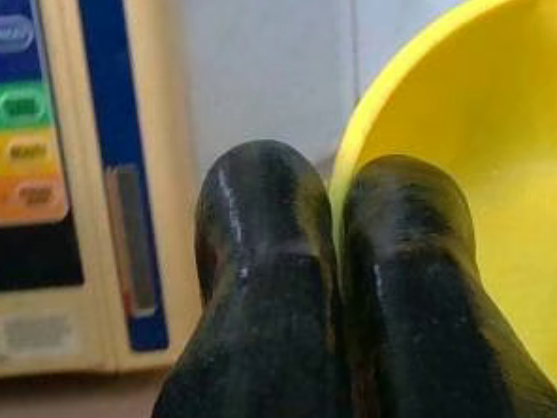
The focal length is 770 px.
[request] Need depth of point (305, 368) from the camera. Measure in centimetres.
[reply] approximately 6.3cm
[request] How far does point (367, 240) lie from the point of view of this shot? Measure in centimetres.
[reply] approximately 8.8cm
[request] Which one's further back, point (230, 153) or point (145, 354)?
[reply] point (145, 354)
